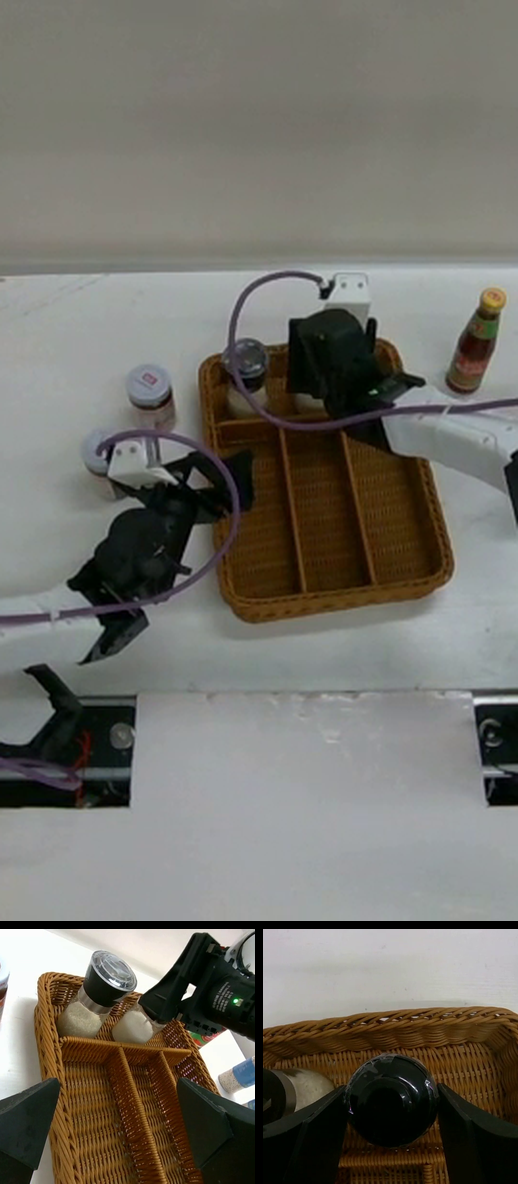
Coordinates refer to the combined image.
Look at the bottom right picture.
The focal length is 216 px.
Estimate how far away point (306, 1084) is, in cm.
18.9
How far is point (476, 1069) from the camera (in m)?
0.232
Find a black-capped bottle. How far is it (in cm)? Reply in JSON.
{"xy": [391, 1092], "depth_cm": 11.2}
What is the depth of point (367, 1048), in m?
0.241
